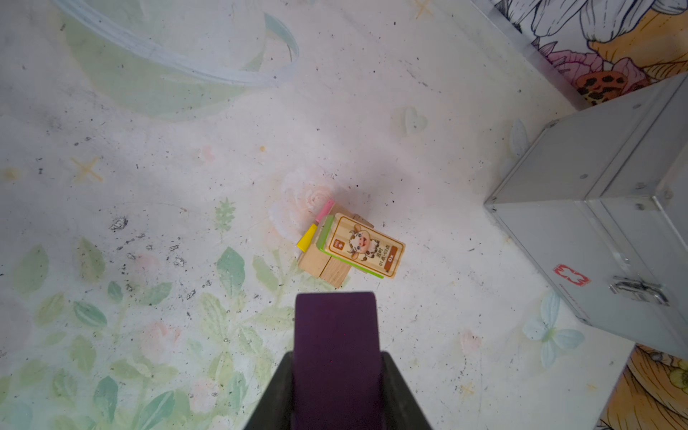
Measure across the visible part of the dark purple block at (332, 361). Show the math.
True size ≈ 3.0 cm
Edges: (293, 362), (381, 360)
Size in pixels = √((381 − 293)² + (362 − 360)²) = 88 px
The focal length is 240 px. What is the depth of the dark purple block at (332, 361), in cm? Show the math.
Depth = focal length × true size / size in pixels = 240 × 3.0 / 88 = 8.2 cm
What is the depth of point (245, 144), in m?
0.28
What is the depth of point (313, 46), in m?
0.29
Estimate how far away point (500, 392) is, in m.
0.36
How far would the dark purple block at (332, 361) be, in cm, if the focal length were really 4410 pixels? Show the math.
Depth = focal length × true size / size in pixels = 4410 × 3.0 / 88 = 150.3 cm
